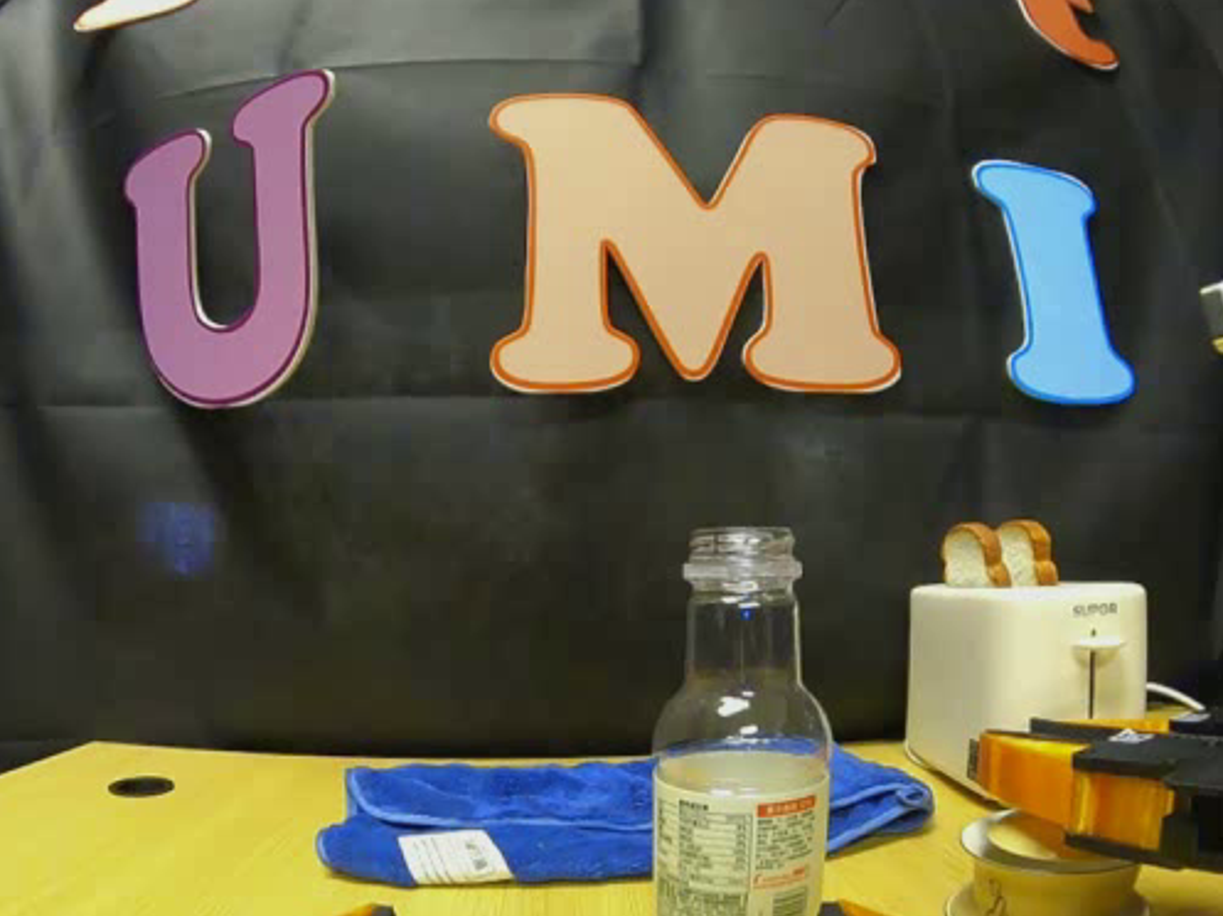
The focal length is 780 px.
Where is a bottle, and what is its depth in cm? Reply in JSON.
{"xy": [744, 742], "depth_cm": 23.1}
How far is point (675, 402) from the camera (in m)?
0.59
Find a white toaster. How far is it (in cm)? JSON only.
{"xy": [1029, 651], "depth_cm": 42.7}
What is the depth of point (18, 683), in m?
0.56
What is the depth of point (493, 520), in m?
0.59
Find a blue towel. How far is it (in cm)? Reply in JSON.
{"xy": [559, 816], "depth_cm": 42.3}
